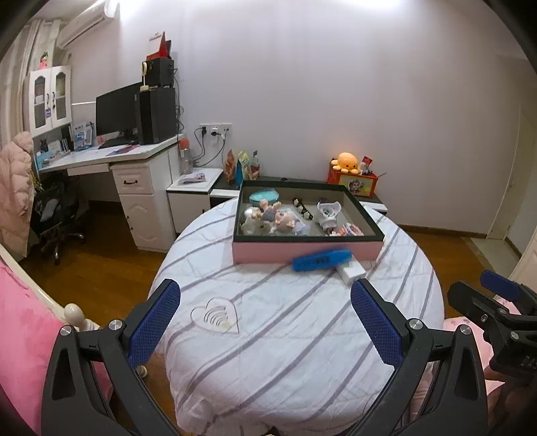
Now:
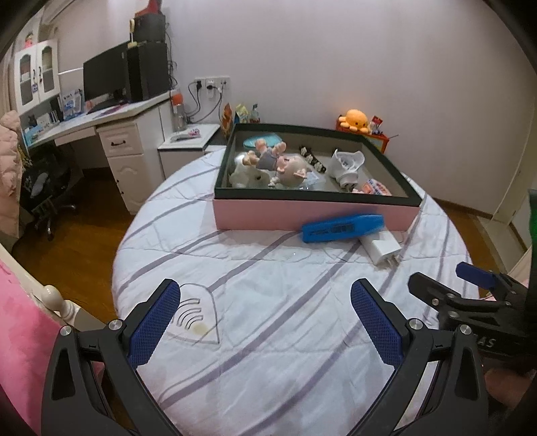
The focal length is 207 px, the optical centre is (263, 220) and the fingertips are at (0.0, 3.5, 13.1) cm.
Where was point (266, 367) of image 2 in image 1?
[269, 347]
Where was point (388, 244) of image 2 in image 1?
[355, 270]
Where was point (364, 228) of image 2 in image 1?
[337, 259]
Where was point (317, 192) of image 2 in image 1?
[303, 237]
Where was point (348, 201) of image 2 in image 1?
[326, 241]
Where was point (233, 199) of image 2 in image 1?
[245, 242]
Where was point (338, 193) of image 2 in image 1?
[318, 236]
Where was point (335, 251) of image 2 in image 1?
[316, 276]
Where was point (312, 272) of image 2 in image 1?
[299, 290]
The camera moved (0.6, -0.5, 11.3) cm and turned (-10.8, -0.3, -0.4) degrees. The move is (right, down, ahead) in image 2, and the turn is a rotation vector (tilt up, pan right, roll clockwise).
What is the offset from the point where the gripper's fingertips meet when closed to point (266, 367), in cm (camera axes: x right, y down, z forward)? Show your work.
Match in image 1: (269, 347)
Lens distortion: significant, but it mostly cancels in the depth
With the camera's turn undone = (269, 347) rotated by (10.8, 0.3, 0.4) degrees = (269, 298)
Shift in y = 298 - 367 = -69 px
Pixels from centre = 298 - 220 = 78 px
Depth = (focal length * move down - pixels from centre * move ahead) / shift = (207 * (-0.5) - 78 * 11.3) / (-69) = (-103.5 - 881.4) / (-69) = -984.9 / (-69) = 14.3 cm
Right of the camera: about 0.3 cm
Down from the camera: about 12.4 cm
Offset = (right, down, depth) - fingertips = (0.3, 12.4, 14.3) - (0.0, 3.5, 13.1) = (0.3, 8.9, 1.2) cm
Would closing now pinch that exact spot? no
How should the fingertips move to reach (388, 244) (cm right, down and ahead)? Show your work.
Match in image 1: (355, 270)
Lens distortion: too large to triangulate
Estimated depth: about 21.6 cm
Right of the camera: about 15.1 cm
Down from the camera: about 2.9 cm
Offset = (right, down, depth) - fingertips = (15.1, 2.9, 21.6) - (0.0, 3.5, 13.1) = (15.1, -0.6, 8.5) cm
Would closing now pinch that exact spot? no
